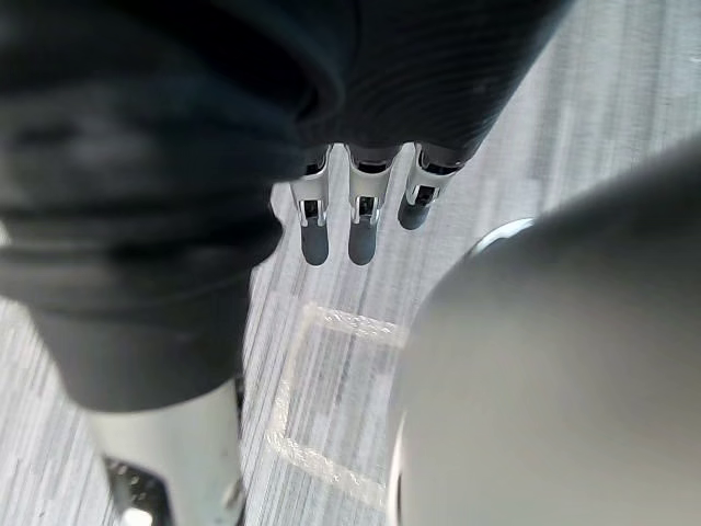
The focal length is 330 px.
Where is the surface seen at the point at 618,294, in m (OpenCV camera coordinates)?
(0.111, 0.008, 0.132)

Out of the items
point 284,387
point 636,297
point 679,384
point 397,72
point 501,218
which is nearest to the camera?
point 397,72

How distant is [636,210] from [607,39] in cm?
65.2

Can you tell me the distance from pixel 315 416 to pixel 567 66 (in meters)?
0.762

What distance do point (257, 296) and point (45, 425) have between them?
0.874 meters

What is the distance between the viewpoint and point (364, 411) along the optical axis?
23.13 inches

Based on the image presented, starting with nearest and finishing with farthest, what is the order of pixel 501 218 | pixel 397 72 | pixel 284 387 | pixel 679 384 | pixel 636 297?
pixel 397 72 → pixel 679 384 → pixel 636 297 → pixel 501 218 → pixel 284 387

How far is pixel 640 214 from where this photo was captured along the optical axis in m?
0.120

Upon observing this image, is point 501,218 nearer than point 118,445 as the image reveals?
No

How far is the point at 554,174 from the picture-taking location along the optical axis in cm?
53.4

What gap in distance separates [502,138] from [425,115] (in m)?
0.607

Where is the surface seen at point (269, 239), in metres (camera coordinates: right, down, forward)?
(-0.013, -0.007, 0.063)

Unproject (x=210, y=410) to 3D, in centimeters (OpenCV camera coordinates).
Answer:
(-2.1, 2.2, 5.3)

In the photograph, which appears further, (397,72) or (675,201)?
(675,201)

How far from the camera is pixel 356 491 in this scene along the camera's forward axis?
0.563 metres

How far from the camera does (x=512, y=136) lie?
576 millimetres

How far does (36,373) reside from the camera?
1105mm

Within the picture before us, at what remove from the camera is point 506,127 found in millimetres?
584

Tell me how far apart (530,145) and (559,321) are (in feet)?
1.756

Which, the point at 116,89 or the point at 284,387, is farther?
the point at 284,387

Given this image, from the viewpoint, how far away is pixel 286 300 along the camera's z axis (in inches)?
28.18

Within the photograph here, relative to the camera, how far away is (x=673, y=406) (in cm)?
10.6

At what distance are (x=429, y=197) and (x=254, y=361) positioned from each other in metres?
0.642
